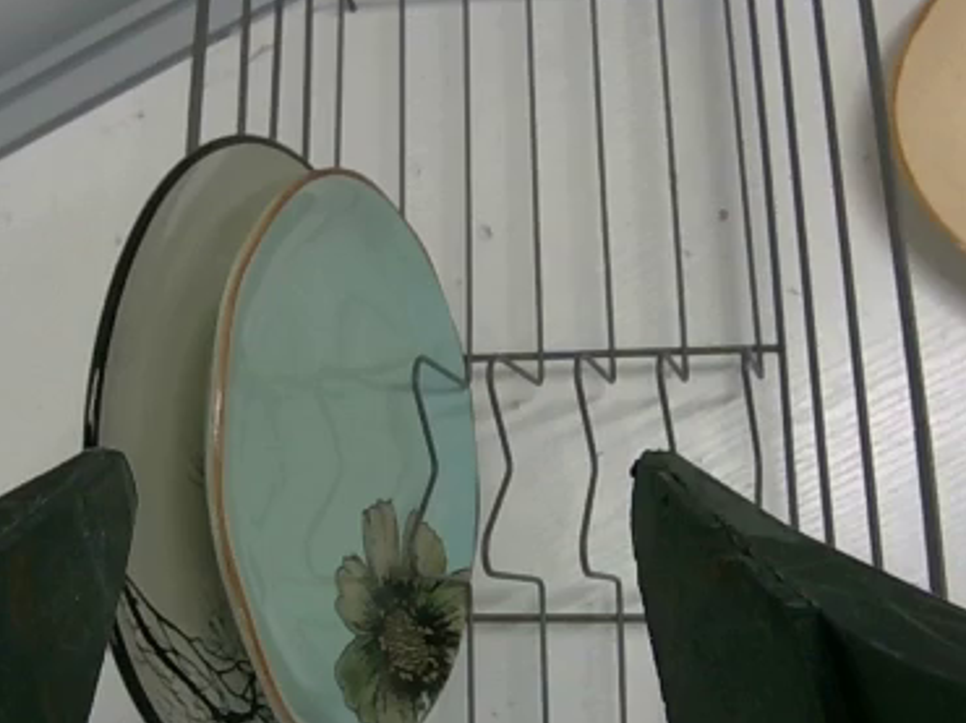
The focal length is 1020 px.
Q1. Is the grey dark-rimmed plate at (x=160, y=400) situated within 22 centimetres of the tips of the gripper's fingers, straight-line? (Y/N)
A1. Y

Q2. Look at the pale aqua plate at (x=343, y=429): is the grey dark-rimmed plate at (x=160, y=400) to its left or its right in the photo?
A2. left

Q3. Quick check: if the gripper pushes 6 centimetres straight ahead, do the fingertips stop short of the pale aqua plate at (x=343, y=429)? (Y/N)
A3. Y

